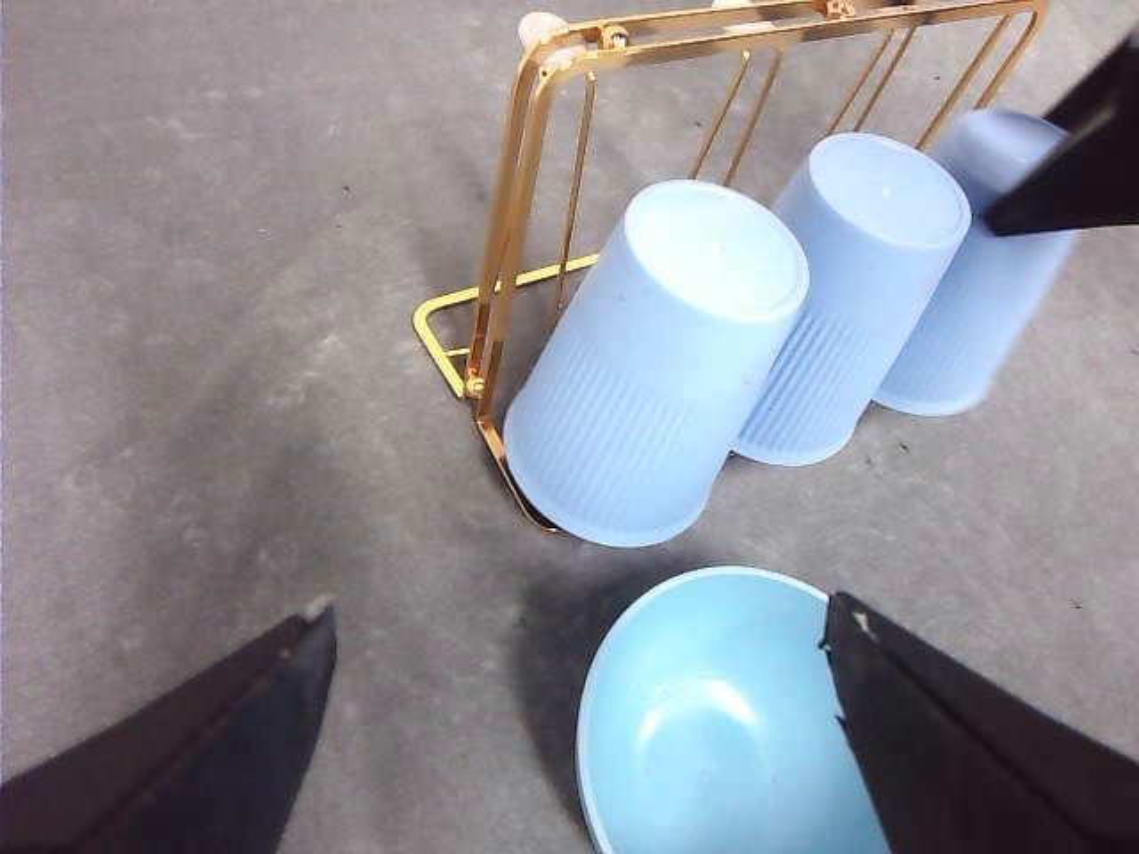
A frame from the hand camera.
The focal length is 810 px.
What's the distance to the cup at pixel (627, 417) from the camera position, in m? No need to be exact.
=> 0.25 meters
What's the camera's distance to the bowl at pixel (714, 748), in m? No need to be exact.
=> 0.30 meters
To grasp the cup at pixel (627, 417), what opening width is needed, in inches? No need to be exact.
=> 3 inches
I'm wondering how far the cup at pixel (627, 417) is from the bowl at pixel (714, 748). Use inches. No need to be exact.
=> 5 inches
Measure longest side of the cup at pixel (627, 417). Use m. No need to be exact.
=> 0.13 meters
